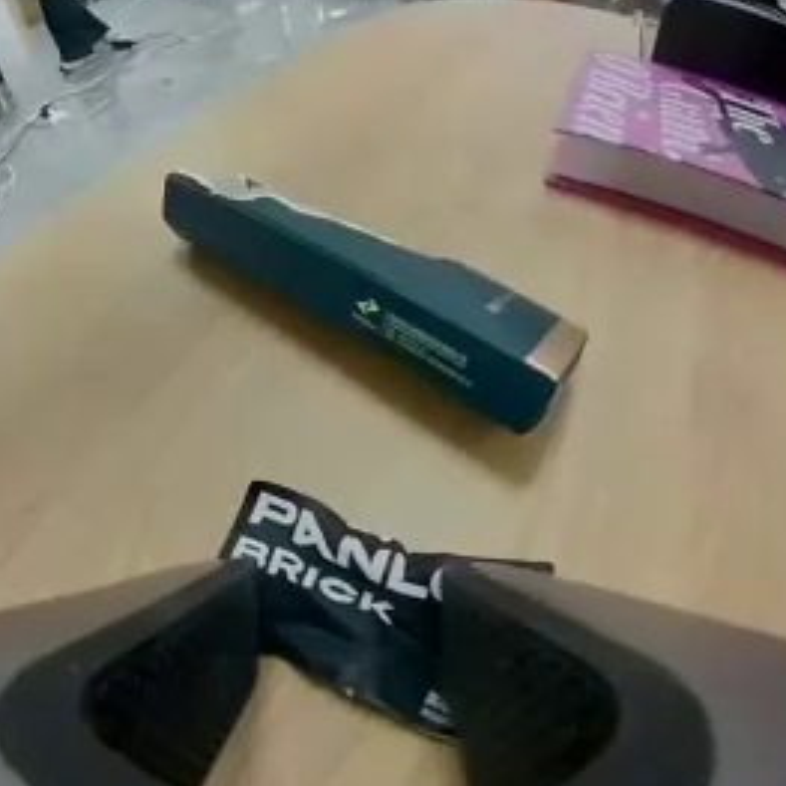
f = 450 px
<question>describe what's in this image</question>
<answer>A gripper reaches over a light wooden table with a black wrapper between its jaws, a long dark teal box beyond it, and a thick pink book at the upper right.</answer>
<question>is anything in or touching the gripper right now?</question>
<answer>The black wrapper is between the jaws, though it's not clear they've closed on it.</answer>
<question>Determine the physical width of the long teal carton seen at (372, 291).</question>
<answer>33 millimetres</answer>
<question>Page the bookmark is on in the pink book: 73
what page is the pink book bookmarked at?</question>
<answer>The pink book is bookmarked at page 73.</answer>
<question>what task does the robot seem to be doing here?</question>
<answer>picking up a wrapper from a table</answer>
